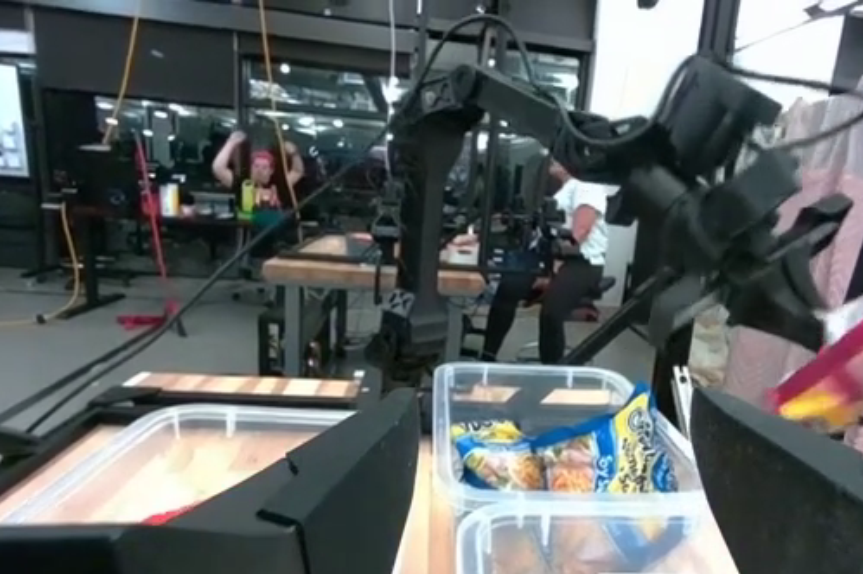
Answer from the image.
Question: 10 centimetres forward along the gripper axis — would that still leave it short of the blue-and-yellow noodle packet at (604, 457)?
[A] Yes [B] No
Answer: A

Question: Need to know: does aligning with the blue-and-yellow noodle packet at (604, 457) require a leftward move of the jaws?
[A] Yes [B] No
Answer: B

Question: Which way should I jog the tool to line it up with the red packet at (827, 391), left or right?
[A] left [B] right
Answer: B

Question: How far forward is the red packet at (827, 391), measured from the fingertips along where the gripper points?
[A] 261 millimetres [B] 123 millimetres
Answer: A

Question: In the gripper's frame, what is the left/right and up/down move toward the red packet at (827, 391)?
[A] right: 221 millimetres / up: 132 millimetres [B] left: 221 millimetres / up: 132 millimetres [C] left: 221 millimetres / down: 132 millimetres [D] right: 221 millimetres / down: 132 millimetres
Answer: D

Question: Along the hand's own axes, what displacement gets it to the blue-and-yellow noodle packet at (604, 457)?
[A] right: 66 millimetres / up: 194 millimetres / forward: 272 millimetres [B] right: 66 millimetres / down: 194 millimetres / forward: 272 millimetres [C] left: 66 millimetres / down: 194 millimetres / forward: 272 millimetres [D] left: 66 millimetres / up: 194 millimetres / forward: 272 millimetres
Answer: B

